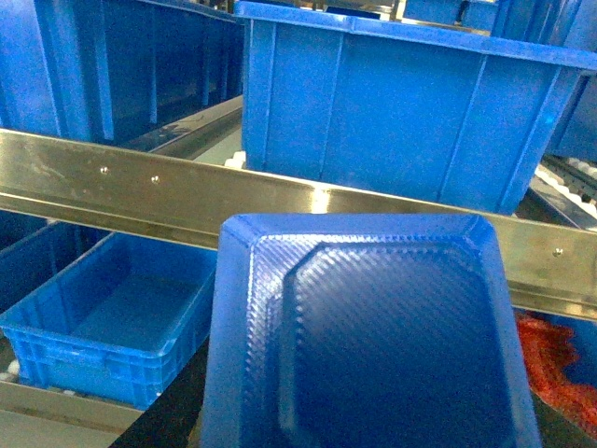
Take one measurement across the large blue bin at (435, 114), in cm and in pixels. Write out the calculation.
Actual size ≈ 30.6 cm
Opposite edges: (246, 84), (551, 133)
Size in the image = √((551 − 246)² + (133 − 84)²) = 309 px
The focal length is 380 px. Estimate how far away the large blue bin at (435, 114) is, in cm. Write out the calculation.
Distance = focal length × actual size ÷ size in the image = 380 × 30.6 ÷ 309 = 37.6 cm
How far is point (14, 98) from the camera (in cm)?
38.3
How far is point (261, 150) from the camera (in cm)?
40.6
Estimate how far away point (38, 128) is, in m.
0.393
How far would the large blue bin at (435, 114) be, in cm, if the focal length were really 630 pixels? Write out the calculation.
Distance = focal length × actual size ÷ size in the image = 630 × 30.6 ÷ 309 = 62.4 cm
